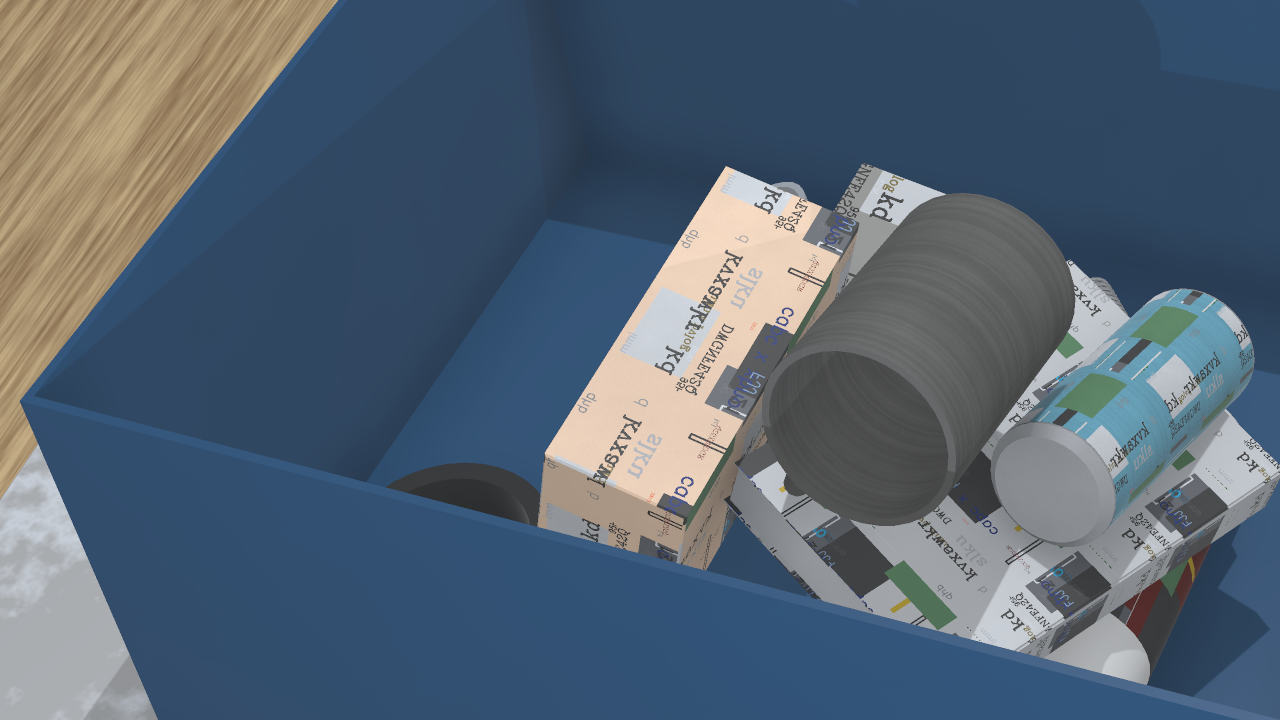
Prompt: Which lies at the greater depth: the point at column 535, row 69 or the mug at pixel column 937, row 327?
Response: the point at column 535, row 69

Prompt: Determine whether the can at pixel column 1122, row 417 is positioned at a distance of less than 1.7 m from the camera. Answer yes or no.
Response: yes

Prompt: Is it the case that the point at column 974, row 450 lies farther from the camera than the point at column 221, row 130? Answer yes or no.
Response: no

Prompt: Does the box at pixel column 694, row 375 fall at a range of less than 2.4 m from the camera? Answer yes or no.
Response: yes

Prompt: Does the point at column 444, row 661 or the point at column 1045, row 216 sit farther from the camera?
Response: the point at column 1045, row 216

